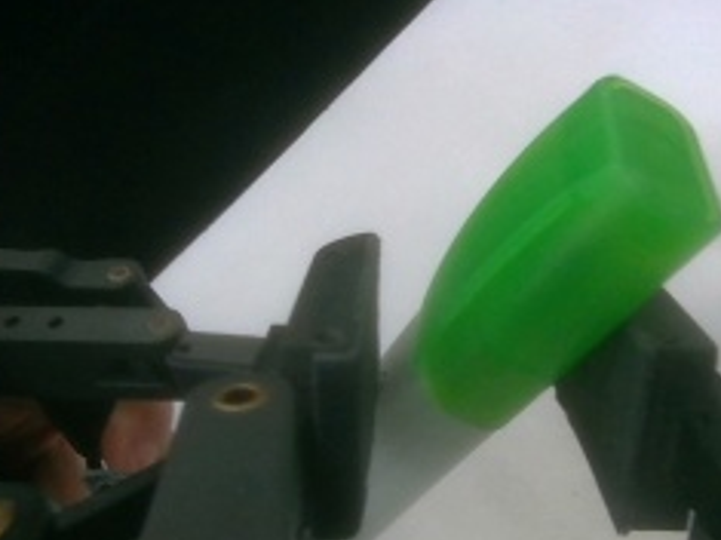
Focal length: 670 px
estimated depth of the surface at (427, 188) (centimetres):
34.2
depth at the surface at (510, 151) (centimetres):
31.6
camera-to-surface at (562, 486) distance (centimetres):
19.4
